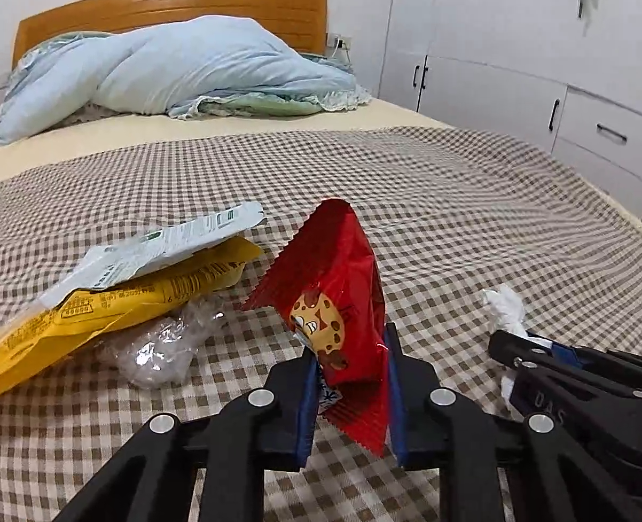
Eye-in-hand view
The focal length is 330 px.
> Depth estimate for the spot at (332, 247), please. (Unit: m) Reply in plain English.
0.11 metres or so.
> I'm trying to figure out if the spot at (290, 280) or the spot at (291, 454) is closer to the camera. Which? Reply in plain English.
It looks like the spot at (291, 454) is nearer.
> How much distance lies between the spot at (332, 247) and the spot at (213, 466), point to point (m)? Reply in plain English.
Around 0.08 metres, point to point.
> Length of the straight line joining the spot at (290, 280) and the spot at (291, 454) (m)? Reply in plain English.
Roughly 0.06 metres in a straight line.
> Can you tell how far the spot at (213, 466) is from the camera (m)? Reply in plain English.
0.06 metres or so.
